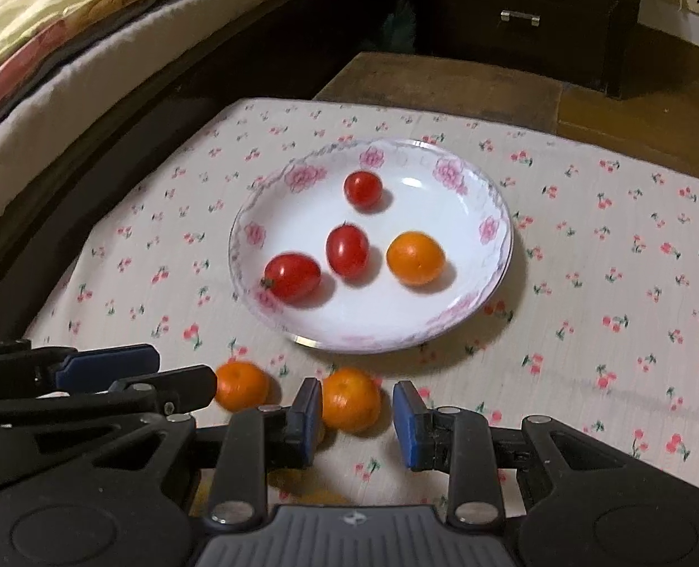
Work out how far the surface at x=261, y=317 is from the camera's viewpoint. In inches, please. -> ~9.0 in
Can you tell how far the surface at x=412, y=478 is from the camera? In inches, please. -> ~7.9 in
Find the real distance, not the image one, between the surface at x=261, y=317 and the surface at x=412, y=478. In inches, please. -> ~4.8 in
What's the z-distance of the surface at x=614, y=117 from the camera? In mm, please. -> ~764 mm
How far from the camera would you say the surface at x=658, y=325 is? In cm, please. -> ~21.8 cm
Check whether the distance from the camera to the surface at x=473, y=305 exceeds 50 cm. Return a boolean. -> False
